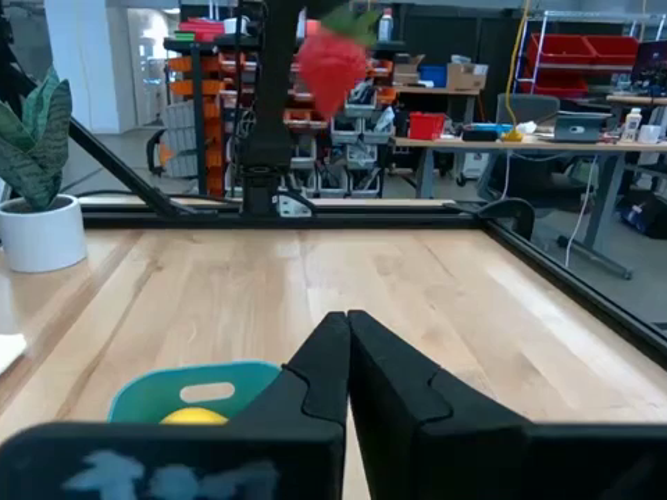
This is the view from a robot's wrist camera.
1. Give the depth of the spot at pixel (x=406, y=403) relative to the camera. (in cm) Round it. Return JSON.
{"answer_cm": 6}
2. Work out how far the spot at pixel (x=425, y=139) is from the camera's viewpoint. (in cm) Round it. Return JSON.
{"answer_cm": 228}
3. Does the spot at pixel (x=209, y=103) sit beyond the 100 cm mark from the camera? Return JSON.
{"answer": true}
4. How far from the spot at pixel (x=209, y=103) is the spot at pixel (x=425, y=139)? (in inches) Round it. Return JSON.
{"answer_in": 47}
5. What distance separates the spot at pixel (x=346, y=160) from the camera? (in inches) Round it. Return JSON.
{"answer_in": 88}
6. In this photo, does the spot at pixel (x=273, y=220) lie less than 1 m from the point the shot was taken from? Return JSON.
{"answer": true}
